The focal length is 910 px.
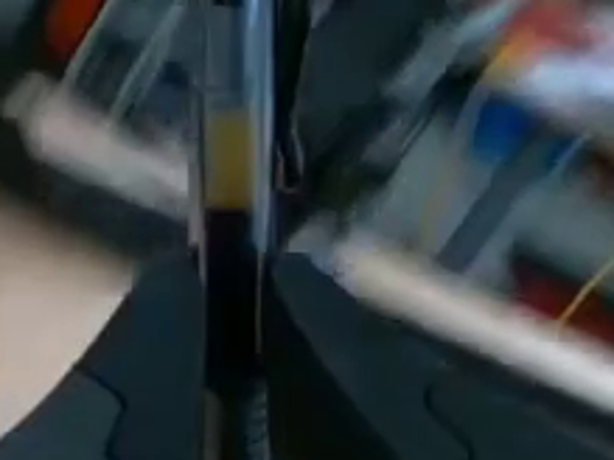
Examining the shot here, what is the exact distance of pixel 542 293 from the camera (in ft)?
8.11

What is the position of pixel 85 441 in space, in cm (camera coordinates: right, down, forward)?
(-1.5, 1.5, 6.2)

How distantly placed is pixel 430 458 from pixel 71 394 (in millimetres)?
26

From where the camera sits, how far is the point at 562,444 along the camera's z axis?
0.07 metres

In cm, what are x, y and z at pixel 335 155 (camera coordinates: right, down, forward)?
(1.4, -4.2, 51.7)

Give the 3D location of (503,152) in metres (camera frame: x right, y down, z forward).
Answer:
(0.529, -0.222, 2.644)

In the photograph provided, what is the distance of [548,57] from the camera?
2398 millimetres

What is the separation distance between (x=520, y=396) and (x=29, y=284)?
332mm

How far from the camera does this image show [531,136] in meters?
2.54

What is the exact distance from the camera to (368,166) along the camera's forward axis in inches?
21.08

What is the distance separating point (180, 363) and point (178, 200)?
56.1 cm

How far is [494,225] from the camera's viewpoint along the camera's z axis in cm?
265.6

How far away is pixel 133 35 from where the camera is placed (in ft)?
6.89

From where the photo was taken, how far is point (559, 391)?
0.68m

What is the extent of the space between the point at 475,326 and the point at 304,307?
25.09 inches

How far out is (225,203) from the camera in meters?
0.10
